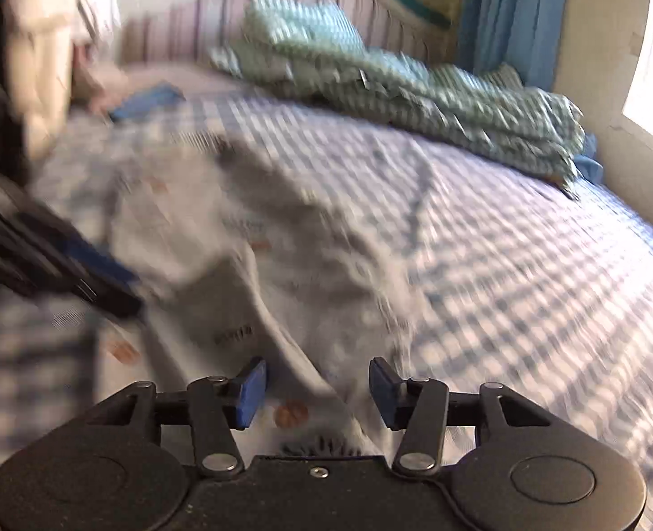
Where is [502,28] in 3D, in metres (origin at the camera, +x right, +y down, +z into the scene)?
(0.683, -0.930, 0.923)

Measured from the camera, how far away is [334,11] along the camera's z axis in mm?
808

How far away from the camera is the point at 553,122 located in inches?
22.92

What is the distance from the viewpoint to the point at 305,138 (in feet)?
1.645

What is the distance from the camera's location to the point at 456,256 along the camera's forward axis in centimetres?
32.9

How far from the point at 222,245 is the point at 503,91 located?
77.0 centimetres

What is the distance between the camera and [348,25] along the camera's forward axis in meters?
0.866

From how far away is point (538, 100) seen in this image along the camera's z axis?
591 mm

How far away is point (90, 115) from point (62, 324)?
21.49 inches

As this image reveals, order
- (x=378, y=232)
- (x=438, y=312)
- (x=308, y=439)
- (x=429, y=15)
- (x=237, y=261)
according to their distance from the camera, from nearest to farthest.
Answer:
(x=308, y=439) < (x=237, y=261) < (x=438, y=312) < (x=378, y=232) < (x=429, y=15)

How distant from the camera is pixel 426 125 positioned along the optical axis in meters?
0.621

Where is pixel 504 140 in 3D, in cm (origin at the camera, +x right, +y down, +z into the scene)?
(37.8, -26.9, 60.6)

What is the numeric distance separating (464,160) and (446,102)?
0.452 feet

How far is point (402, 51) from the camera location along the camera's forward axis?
3.803 feet

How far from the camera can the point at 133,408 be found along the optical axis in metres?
0.070

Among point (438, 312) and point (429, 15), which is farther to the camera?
point (429, 15)

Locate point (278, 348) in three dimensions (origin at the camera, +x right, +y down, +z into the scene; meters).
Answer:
(-0.022, 0.037, 0.148)

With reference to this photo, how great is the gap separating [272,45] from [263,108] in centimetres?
18.8

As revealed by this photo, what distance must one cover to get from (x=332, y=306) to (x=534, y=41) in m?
1.339

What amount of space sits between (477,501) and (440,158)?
58.7 cm

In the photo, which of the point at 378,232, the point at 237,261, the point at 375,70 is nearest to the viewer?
the point at 237,261

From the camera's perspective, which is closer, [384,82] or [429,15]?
[384,82]

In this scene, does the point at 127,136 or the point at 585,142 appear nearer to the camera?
the point at 127,136
